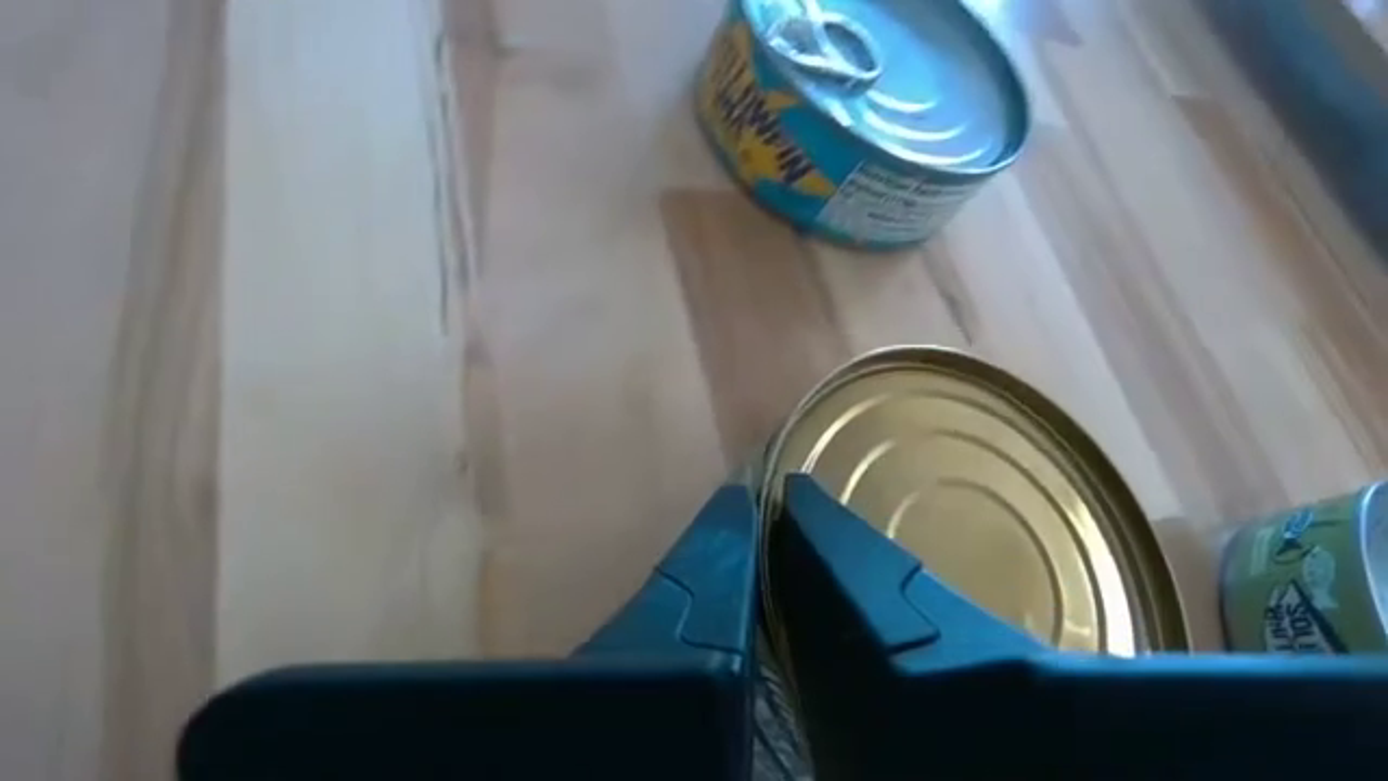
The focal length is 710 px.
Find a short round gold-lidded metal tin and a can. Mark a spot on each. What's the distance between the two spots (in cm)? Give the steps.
Short round gold-lidded metal tin: pixel (927, 437), depth ~ 12.7 cm
Can: pixel (864, 116), depth ~ 14.7 cm
Gap across the image ~ 6.6 cm
Depth gap = 14.7 - 12.7 = 2.0 cm
Straight-line distance = sqrt(gap across the image**2 + depth gap**2) = sqrt(6.6**2 + 2.0**2) = 6.9 cm
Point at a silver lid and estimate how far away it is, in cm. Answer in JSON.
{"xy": [898, 63], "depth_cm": 16.1}
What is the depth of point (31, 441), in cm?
8.7
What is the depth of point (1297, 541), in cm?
15.9
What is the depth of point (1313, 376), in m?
0.21
